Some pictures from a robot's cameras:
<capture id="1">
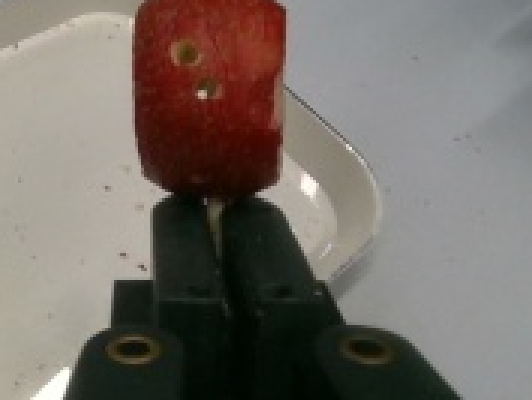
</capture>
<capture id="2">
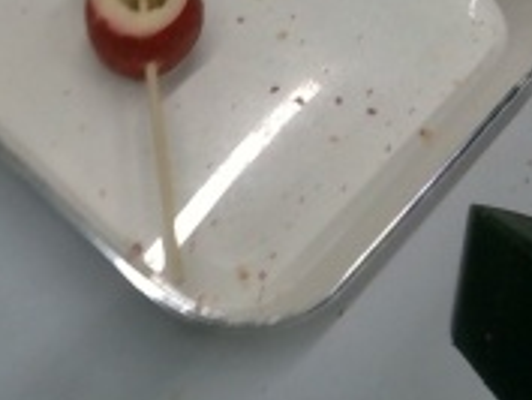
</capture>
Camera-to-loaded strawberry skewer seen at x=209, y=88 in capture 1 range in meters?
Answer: 0.087
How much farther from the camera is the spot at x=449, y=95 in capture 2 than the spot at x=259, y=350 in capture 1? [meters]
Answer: 0.117
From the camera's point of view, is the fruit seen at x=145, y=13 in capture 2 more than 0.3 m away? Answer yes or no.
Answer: No.
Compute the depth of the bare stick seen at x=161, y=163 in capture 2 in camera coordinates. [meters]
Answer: 0.166
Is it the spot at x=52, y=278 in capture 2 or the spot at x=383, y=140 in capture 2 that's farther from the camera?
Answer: spot at x=383, y=140 in capture 2
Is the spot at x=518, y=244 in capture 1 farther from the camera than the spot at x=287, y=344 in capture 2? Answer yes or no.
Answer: Yes.
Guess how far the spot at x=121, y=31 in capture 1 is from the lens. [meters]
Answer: 0.254
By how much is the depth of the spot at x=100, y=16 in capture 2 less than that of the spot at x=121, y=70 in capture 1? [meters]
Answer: 0.078
